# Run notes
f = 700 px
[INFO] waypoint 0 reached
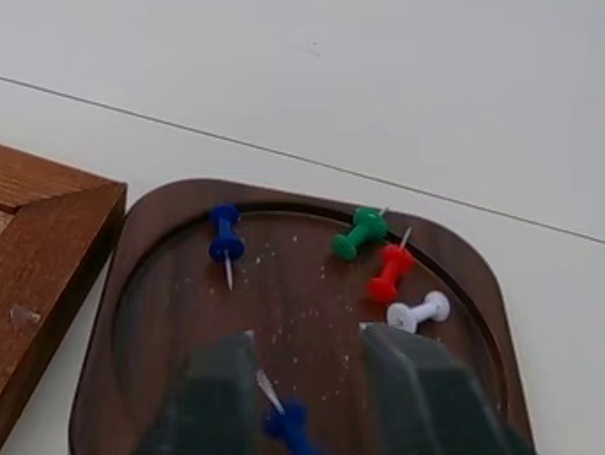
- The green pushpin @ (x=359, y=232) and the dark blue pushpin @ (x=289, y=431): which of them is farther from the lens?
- The green pushpin
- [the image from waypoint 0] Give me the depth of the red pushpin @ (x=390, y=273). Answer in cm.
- 16.3 cm
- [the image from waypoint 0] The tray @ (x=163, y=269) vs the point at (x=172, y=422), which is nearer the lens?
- The point at (x=172, y=422)
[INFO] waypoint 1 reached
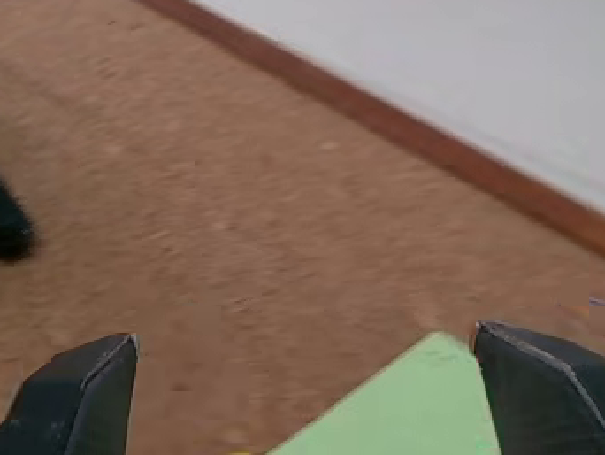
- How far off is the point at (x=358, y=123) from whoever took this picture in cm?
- 26.6 cm
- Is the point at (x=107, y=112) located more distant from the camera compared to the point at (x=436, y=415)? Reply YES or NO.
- YES
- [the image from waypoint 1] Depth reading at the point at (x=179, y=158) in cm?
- 23.7 cm
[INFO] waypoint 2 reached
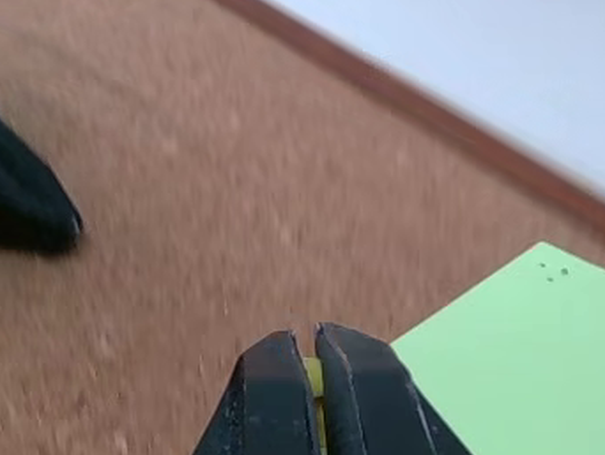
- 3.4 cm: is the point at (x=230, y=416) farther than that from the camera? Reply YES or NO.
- YES
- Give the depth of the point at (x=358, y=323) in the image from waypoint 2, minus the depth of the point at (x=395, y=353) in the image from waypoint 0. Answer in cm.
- 8.4 cm
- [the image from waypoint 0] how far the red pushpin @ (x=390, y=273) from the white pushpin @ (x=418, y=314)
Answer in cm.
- 1.2 cm
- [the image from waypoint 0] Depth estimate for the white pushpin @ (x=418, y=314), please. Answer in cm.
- 15.8 cm
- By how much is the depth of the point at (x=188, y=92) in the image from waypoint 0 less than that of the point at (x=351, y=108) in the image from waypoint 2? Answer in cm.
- 3.4 cm
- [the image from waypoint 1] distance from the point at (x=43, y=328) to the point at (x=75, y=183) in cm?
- 6.3 cm
